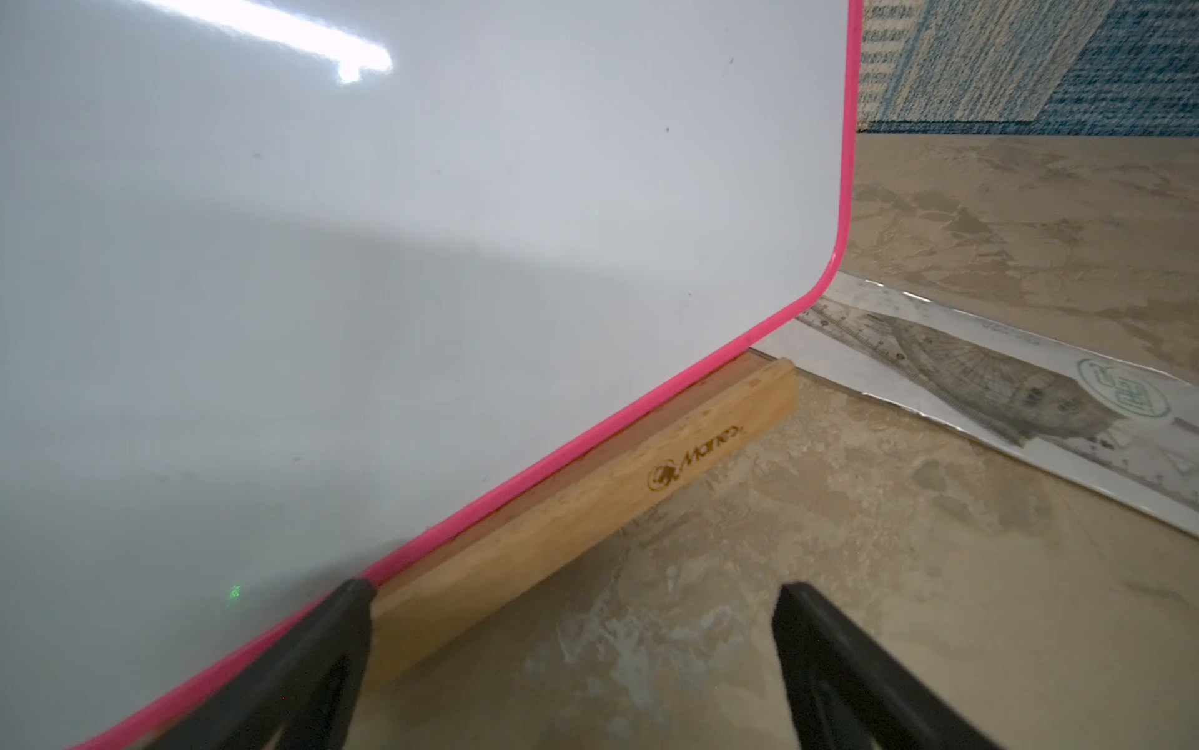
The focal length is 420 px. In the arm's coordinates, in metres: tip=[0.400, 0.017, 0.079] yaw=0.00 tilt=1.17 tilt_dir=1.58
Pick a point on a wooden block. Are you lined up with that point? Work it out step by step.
Wooden block: pixel (585, 500)
Spot straight below the gripper: (587, 648)
Offset right in the picture ≈ 0.000 m
Offset up in the picture ≈ 0.024 m
Picture right, in the arm's axes = (cos(yaw), sin(yaw)) = (cos(0.00), sin(0.00)) = (1.000, 0.000)
Picture up, in the arm's axes = (-sin(yaw), cos(yaw)) = (0.000, 1.000)
Move = offset right · picture right + offset up · picture up = 0.000 · (1.000, 0.000) + 0.024 · (0.000, 1.000) = (0.000, 0.024) m
New position = tip + move = (0.400, 0.017) + (0.000, 0.024) = (0.400, 0.041) m
Length of the move = √(0.000² + 0.024²) = 0.024 m
Lined up (within 0.02 m)? 0.024 ≥ 0.02, so no
